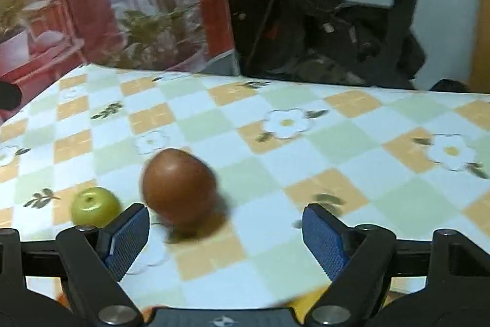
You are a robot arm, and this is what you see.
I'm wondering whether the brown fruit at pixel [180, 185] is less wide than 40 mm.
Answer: no
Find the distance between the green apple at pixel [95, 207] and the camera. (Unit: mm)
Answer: 282 mm
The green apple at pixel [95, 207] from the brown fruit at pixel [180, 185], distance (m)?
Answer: 0.077 m
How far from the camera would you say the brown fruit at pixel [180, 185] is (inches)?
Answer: 10.6 in
